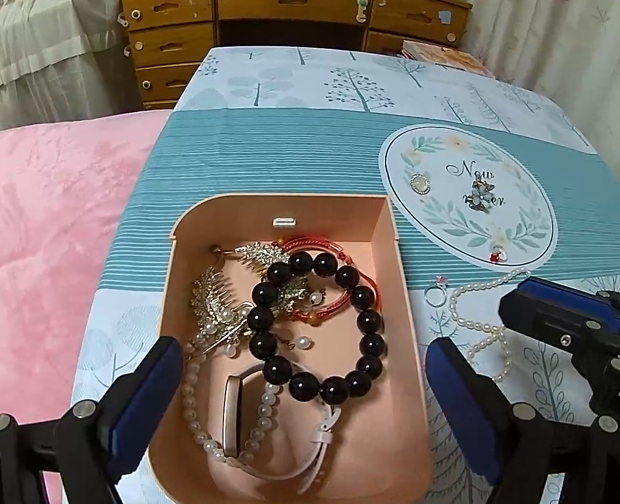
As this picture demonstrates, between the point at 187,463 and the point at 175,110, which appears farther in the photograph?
the point at 175,110

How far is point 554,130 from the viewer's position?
16.45 inches

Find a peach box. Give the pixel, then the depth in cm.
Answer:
[403,295], 17.4 cm

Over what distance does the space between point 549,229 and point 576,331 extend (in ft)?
0.77

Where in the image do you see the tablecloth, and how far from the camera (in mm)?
(280,144), 312 mm

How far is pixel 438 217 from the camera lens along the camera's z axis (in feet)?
0.89

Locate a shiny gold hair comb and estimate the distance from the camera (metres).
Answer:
(216,295), 0.200 metres

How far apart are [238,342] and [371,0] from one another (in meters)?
1.09

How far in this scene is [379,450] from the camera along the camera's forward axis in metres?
0.16

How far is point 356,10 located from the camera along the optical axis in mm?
859

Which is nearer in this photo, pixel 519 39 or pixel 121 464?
pixel 121 464

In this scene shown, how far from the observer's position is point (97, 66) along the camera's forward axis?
0.88 meters

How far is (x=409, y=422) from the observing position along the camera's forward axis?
0.15m

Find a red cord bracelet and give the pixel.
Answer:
[303,244]

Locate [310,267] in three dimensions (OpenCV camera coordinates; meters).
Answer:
(0.000, 0.009, 0.201)

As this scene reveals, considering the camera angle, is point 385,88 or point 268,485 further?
point 385,88

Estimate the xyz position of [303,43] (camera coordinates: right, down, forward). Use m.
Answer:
(-0.018, -0.712, 0.984)

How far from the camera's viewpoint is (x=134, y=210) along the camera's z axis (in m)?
0.25

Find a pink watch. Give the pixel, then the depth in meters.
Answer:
(230, 404), 0.147 meters

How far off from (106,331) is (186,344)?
6.6 cm

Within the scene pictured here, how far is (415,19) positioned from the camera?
86.9cm
